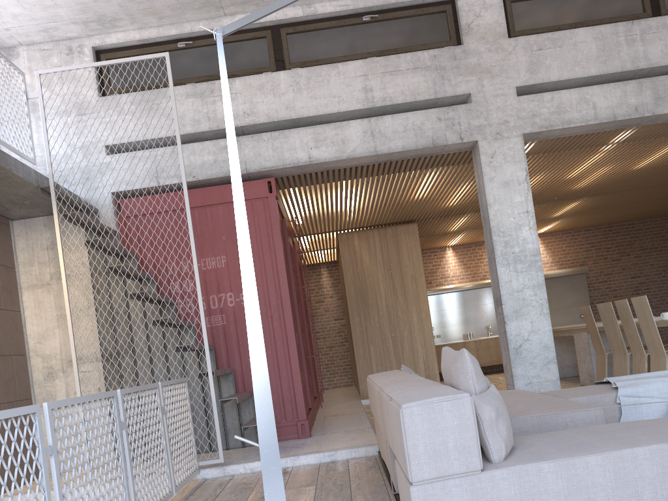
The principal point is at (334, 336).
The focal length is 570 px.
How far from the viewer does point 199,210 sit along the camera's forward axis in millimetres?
6778

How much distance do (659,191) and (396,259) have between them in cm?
544

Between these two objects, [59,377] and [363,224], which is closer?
[59,377]

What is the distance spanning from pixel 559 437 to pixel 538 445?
19cm

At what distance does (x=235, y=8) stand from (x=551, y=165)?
4760 mm

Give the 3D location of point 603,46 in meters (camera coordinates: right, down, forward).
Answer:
(3.13, -3.38, 6.66)

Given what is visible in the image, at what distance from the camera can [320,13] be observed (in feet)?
22.0

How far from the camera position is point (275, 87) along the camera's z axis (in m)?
6.68

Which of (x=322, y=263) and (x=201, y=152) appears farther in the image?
(x=322, y=263)

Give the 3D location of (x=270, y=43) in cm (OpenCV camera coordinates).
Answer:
(-75, -347, 677)

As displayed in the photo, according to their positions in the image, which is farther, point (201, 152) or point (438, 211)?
point (438, 211)

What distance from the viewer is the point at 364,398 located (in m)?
10.5

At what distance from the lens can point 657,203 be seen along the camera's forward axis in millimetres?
12501

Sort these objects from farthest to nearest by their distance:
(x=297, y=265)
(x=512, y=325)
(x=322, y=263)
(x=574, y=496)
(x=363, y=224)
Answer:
(x=322, y=263) → (x=363, y=224) → (x=297, y=265) → (x=512, y=325) → (x=574, y=496)

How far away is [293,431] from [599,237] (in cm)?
1123

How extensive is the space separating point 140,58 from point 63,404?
4117 mm

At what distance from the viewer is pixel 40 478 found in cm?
276

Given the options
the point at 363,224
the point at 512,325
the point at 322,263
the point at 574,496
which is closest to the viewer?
the point at 574,496

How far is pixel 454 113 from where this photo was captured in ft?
21.8

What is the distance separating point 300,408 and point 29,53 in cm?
524

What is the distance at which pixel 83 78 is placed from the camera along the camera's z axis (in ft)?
22.0

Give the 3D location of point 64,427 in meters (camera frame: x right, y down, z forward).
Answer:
(-3.11, 1.05, 6.61)

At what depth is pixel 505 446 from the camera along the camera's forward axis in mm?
2692
